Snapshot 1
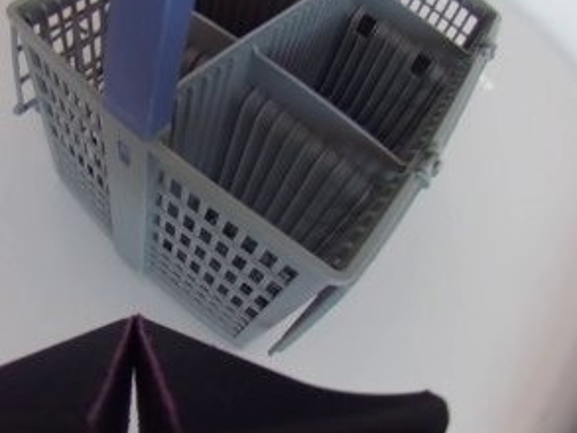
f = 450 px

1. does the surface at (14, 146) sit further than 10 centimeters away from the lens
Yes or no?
yes
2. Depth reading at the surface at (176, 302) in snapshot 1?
21.8 centimeters
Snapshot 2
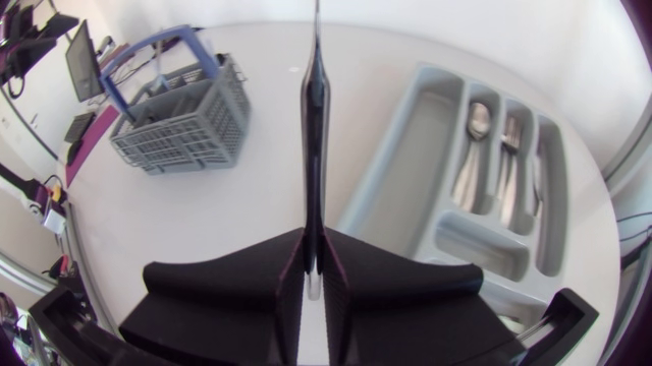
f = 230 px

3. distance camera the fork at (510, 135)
27.0 centimeters
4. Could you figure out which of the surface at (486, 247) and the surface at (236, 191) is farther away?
the surface at (236, 191)
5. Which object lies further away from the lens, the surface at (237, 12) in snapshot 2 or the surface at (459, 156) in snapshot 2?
the surface at (237, 12) in snapshot 2
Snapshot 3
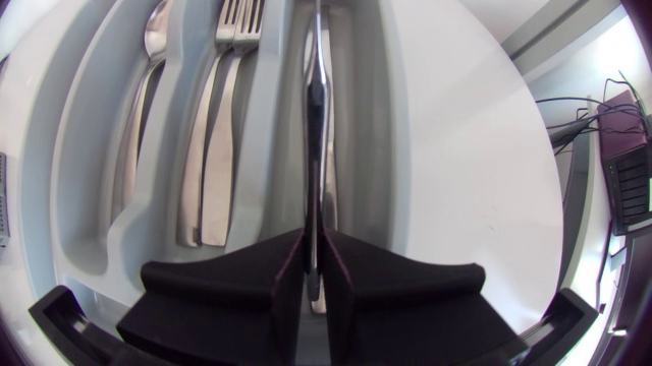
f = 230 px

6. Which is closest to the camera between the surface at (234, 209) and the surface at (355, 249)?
the surface at (355, 249)
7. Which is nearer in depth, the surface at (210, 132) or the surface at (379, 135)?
the surface at (379, 135)
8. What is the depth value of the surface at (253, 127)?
11.5 centimeters
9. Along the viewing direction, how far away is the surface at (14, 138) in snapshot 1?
23.0 centimeters
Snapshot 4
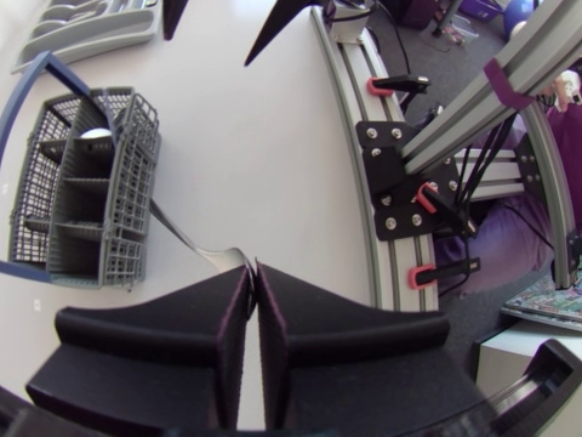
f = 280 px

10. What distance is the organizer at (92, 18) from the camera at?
32.9 centimeters
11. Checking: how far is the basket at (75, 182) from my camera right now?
22.6 centimeters
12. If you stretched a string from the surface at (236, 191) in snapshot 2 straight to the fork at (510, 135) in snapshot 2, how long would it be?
43.1 centimeters
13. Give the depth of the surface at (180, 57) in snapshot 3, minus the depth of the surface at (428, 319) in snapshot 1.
-14.6 centimeters
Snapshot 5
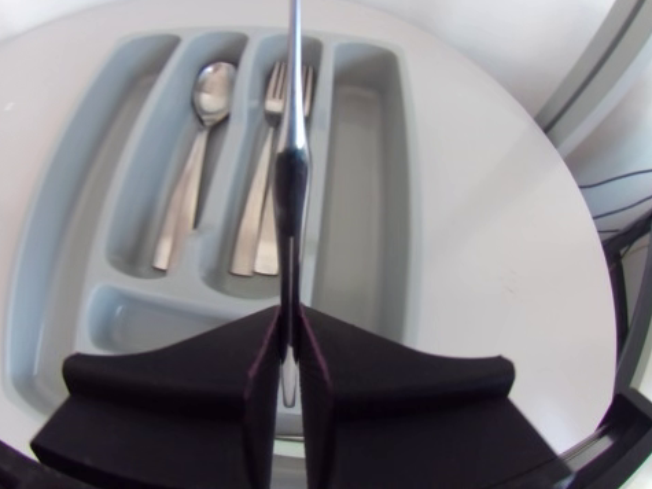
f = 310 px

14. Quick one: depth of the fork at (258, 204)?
22.5 centimeters
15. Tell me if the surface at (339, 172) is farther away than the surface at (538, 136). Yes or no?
no
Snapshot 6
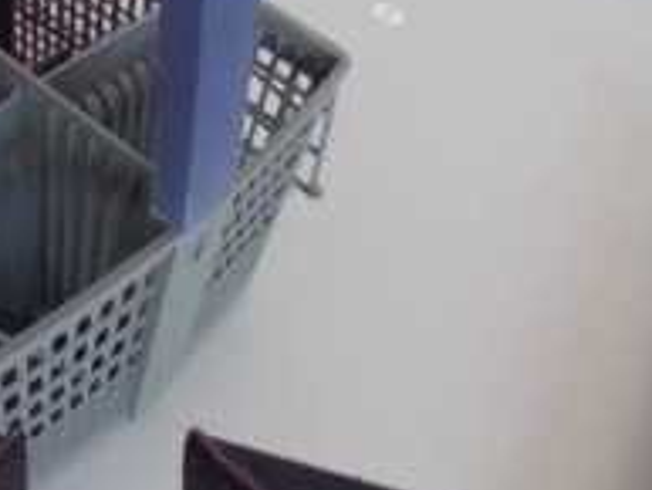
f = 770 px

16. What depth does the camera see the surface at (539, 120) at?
43.1 centimeters
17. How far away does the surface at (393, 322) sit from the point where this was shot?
31.9 centimeters
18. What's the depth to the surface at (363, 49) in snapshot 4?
38.6 centimeters
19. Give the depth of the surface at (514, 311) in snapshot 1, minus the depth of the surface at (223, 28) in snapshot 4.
-11.5 centimeters
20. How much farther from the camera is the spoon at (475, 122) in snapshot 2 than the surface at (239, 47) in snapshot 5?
5.4 centimeters
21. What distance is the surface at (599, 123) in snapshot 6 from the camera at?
45.0 centimeters
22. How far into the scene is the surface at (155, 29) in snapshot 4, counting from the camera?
35.5 centimeters
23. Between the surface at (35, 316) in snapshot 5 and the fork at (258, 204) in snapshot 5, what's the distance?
21.1 centimeters
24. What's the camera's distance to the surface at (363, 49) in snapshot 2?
47.2 centimeters
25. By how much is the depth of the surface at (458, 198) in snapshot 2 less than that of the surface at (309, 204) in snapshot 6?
9.3 centimeters
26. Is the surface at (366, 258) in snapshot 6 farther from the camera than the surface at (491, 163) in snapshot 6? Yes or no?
no
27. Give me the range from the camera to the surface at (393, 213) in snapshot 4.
32.7 centimeters
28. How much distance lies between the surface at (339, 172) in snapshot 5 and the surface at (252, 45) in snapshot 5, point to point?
13.3 centimeters
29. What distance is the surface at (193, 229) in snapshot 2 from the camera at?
29.0 centimeters
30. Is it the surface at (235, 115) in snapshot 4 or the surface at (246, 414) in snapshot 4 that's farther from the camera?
the surface at (235, 115) in snapshot 4
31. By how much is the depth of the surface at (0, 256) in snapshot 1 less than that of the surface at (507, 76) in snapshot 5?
28.4 centimeters
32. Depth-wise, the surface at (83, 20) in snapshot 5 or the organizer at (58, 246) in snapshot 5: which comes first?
the organizer at (58, 246) in snapshot 5
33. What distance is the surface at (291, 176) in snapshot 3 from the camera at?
13.6 centimeters
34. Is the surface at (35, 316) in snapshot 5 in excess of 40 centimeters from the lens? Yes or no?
no
